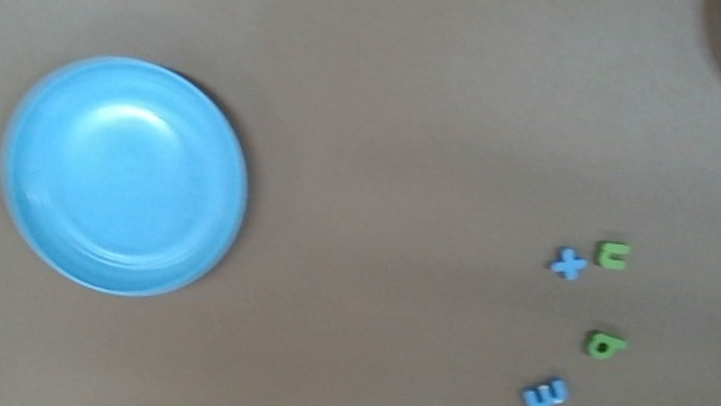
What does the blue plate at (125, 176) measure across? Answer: 8.0 inches.
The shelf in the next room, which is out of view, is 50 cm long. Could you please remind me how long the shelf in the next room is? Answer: 50 cm
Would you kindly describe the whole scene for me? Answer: A round blue plate rests on the left side of a plain brownish surface. Towards the lower right are four small letter- or symbol-shaped pieces, two blue and two green. A dark edge of something is just visible in the top right corner.
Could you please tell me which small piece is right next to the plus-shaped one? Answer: A green letter-like piece
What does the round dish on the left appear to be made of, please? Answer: It looks like plastic
